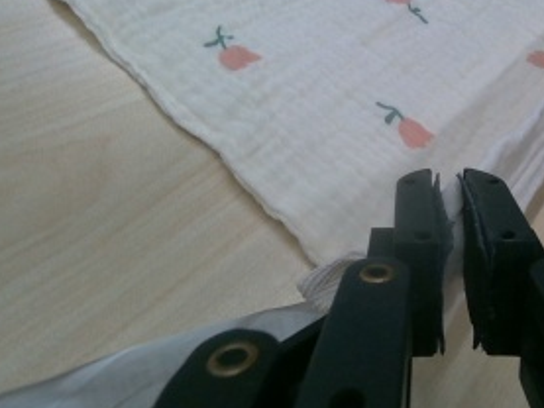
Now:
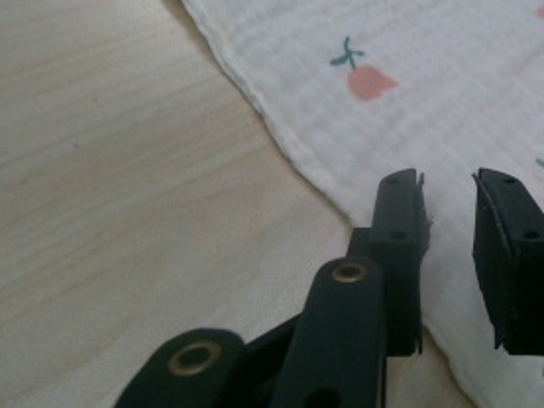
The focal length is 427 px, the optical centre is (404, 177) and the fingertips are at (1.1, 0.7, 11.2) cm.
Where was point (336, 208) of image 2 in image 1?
[209, 148]
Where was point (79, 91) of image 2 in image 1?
out of view
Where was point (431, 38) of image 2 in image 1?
[292, 23]
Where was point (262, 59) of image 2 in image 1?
[144, 46]
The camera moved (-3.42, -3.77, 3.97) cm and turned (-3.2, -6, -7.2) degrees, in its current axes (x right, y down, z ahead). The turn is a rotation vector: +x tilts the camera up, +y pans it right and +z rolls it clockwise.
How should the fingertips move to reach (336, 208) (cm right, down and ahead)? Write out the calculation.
Match in image 1: (209, 148)
Lens distortion: small
Without the rotation = (209, 148) rotated by (3.2, 6, 7.2) degrees = (266, 105)
Parallax in y = 105 − 208 = -103 px
Pixels from centre = 105 − 177 = -72 px
Depth = (focal length × move down − pixels from centre × move ahead) / parallax = (427 × (-3.77) − (-72) × 3.97) / (-103) = (-1609.79 − (-285.84)) / (-103) = -1323.95 / (-103) = 12.9 cm
Right of the camera = (x − centre x) × depth / focal length = (336 − 404) × 12.9 / 427 = -2.1 cm
Down from the camera = (y − centre y) × depth / focal length = (208 − 177) × 12.9 / 427 = 0.9 cm
From the fingertips = (right, down, depth) − fingertips = (-2.1, 0.9, 12.9) − (1.1, 0.7, 11.2) = (-3.2, 0.2, 1.7) cm
Between the fingers? maybe
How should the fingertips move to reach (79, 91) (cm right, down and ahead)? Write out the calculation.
Match in image 1: out of view, so can't triangulate
Depth ≈ 12.6 cm
Right of the camera = (x − centre x) × depth / focal length = (79 − 404) × 12.6 / 427 = -9.6 cm
Down from the camera = (y − centre y) × depth / focal length = (91 − 177) × 12.6 / 427 = -2.5 cm
From the fingertips = (right, down, depth) − fingertips = (-9.6, -2.5, 12.6) − (1.1, 0.7, 11.2) = (-10.7, -3.2, 1.4) cm
Between the fingers? no
